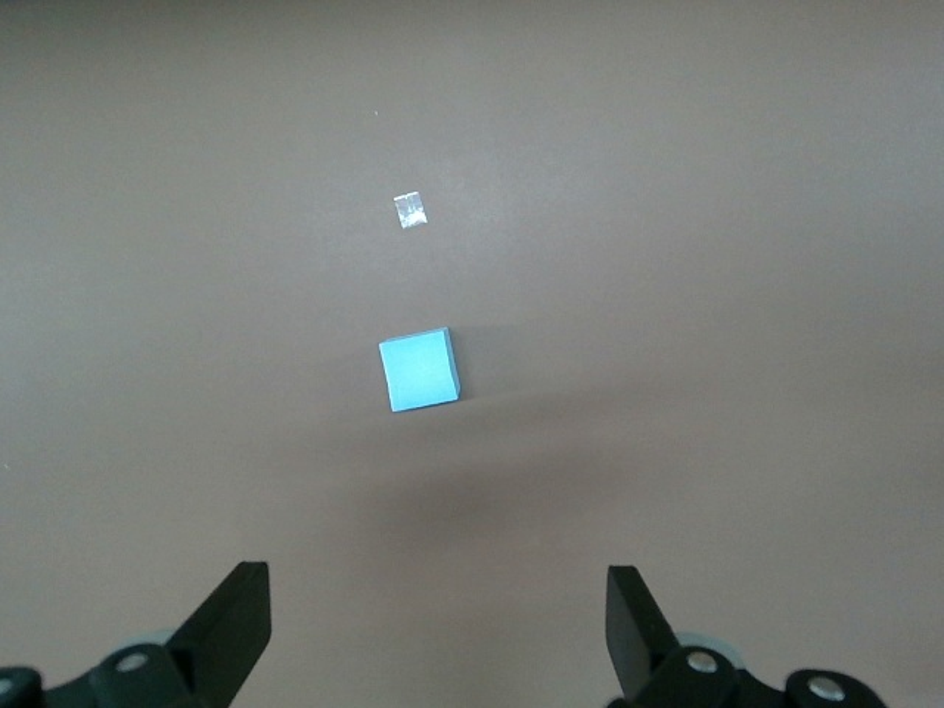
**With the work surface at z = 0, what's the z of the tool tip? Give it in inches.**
Around 15.5 in

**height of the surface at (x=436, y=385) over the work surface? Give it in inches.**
Around 1.8 in

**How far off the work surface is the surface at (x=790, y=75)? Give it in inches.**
Around 0.0 in

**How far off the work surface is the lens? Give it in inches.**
Around 21.6 in

